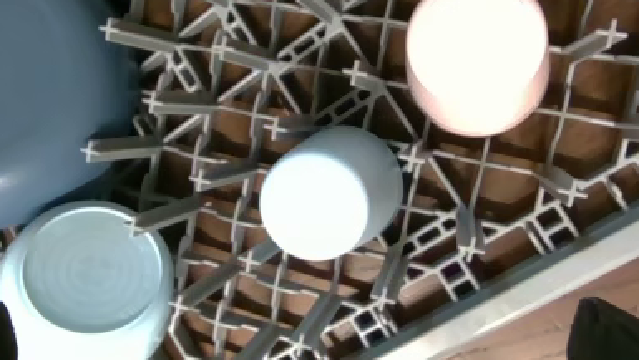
> Can you tell me whether the spot at (x=465, y=63) or the spot at (x=422, y=145) is closer to the camera?
Options: the spot at (x=422, y=145) | the spot at (x=465, y=63)
the spot at (x=465, y=63)
> Checking: how far is the spot at (x=246, y=34) from my camera right now?
Options: 0.18 metres | 0.76 metres | 0.37 metres
0.37 metres
> camera to the spot at (x=357, y=95) distance pls
Options: 0.17 metres | 0.25 metres | 0.52 metres | 0.36 metres
0.36 metres
